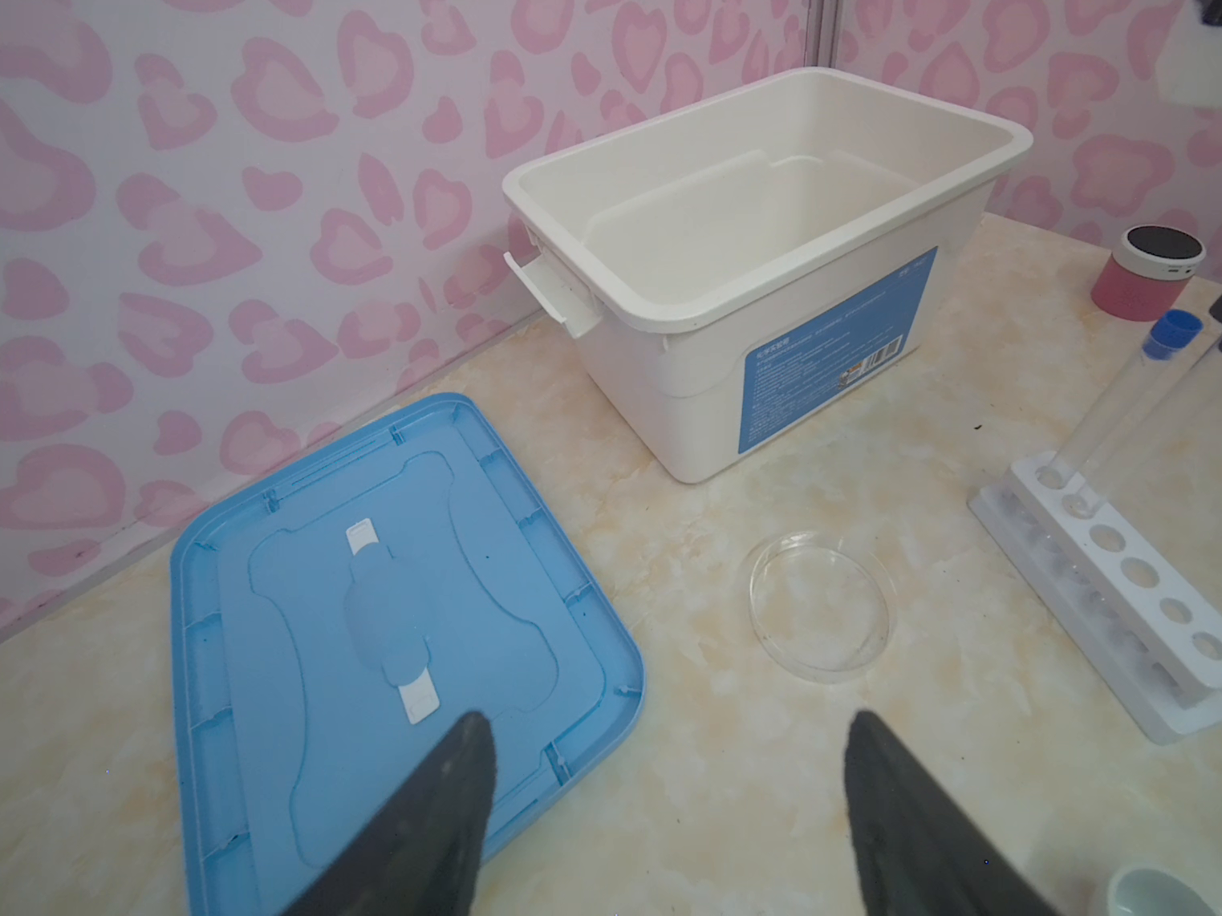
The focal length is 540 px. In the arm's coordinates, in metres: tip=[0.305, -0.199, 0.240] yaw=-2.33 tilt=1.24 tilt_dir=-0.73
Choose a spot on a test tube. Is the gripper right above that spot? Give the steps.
Test tube: at (1173, 332)
Where the gripper would land: (700, 903)
Error right in the image ≈ 0.233 m
Error up in the image ≈ 0.171 m
Image right, in the arm's axes = (cos(yaw), sin(yaw)) = (cos(-2.33), sin(-2.33)) = (-0.688, -0.725)
Image up, in the arm's axes = (-sin(yaw), cos(yaw)) = (0.725, -0.688)
Move = error right × image right + error up × image up = 0.233 × (-0.688, -0.725) + 0.171 × (0.725, -0.688) = (-0.036, -0.287) m
Target = tip + move = (0.305, -0.199) + (-0.036, -0.287) = (0.269, -0.486) m
Distance to move = √((-0.036)² + (-0.287)²) = 0.289 m
Lined up (within 0.02 m)? 0.289 ≥ 0.02, so no
